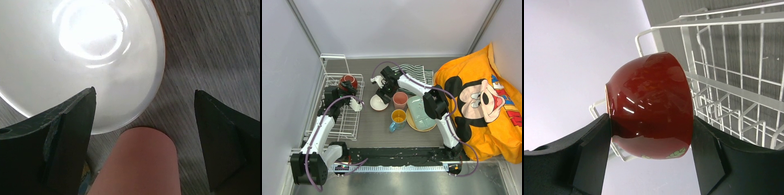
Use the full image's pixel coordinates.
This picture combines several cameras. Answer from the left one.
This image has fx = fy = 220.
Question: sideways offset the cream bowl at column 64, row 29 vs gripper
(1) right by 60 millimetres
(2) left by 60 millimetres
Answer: 2

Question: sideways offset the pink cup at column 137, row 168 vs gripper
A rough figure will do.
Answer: left by 5 millimetres

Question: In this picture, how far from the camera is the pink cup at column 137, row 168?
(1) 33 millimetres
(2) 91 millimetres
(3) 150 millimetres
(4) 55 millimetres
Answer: 3

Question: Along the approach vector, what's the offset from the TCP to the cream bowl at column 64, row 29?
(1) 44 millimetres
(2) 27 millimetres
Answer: 1

